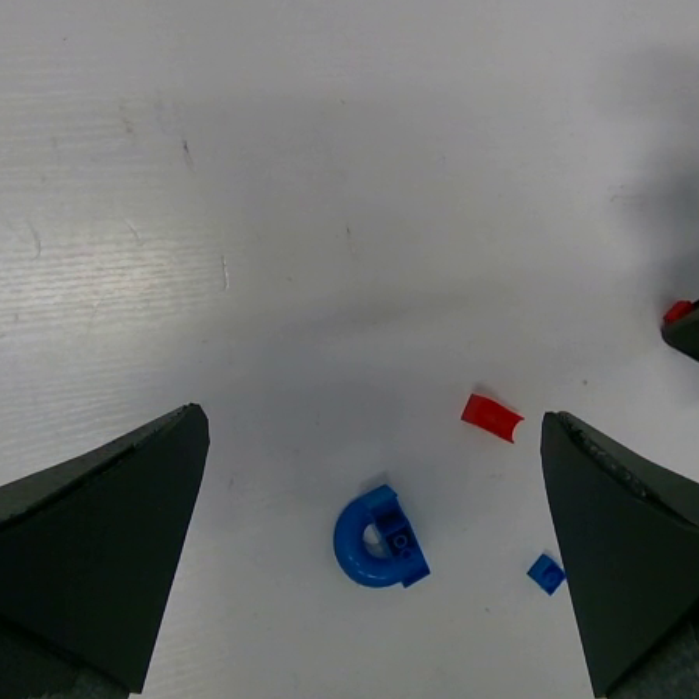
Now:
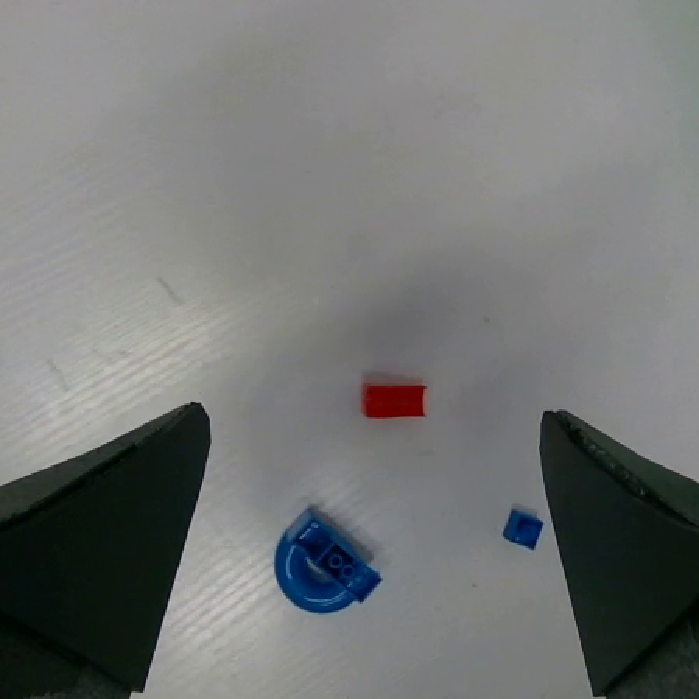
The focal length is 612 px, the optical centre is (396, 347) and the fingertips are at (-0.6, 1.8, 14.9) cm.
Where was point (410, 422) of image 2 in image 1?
[499, 443]
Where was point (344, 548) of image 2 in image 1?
[413, 531]
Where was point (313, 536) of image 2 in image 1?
[391, 509]
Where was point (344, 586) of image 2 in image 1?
[396, 567]
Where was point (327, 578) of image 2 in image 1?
[384, 554]
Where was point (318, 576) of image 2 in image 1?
[373, 550]
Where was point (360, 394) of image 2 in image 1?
[462, 401]
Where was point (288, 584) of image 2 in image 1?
[343, 549]
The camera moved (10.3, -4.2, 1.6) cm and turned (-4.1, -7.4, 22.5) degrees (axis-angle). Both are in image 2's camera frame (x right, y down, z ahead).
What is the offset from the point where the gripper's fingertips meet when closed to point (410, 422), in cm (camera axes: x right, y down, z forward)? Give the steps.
Match in image 1: (499, 443)
Lens distortion: small
With the camera's turn undone = (499, 443) rotated by (4.1, 7.4, -22.5) degrees = (601, 339)
Parallax in x = 601 - 410 = 191 px
Pixels from centre = 601 - 396 = 205 px
Depth = (focal length * move right - pixels from centre * move ahead) / parallax = (612 * 10.3 - 205 * 1.6) / 191 = (6303.6 - 328) / 191 = 5975.6 / 191 = 31.3 cm
Right of the camera = (x - centre x) * depth / focal length = (410 - 396) * 31.3 / 612 = 0.7 cm
Down from the camera = (y - centre y) * depth / focal length = (422 - 347) * 31.3 / 612 = 3.8 cm
Offset = (right, down, depth) - fingertips = (0.7, 3.8, 31.3) - (-0.6, 1.8, 14.9) = (1.3, 2.0, 16.4) cm
Is that point where the fingertips would close? no
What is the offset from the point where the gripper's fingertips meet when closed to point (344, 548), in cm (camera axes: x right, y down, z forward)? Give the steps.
Match in image 1: (413, 531)
Lens distortion: small
With the camera's turn undone = (413, 531) rotated by (4.1, 7.4, -22.5) degrees = (551, 452)
Parallax in x = 551 - 344 = 207 px
Pixels from centre = 551 - 396 = 155 px
Depth = (focal length * move right - pixels from centre * move ahead) / parallax = (612 * 10.3 - 155 * 1.6) / 207 = (6303.6 - 248) / 207 = 6055.6 / 207 = 29.3 cm
Right of the camera = (x - centre x) * depth / focal length = (344 - 396) * 29.3 / 612 = -2.5 cm
Down from the camera = (y - centre y) * depth / focal length = (548 - 347) * 29.3 / 612 = 9.6 cm
Offset = (right, down, depth) - fingertips = (-2.5, 9.6, 29.3) - (-0.6, 1.8, 14.9) = (-1.9, 7.8, 14.4) cm
Is that point where the fingertips would close? no
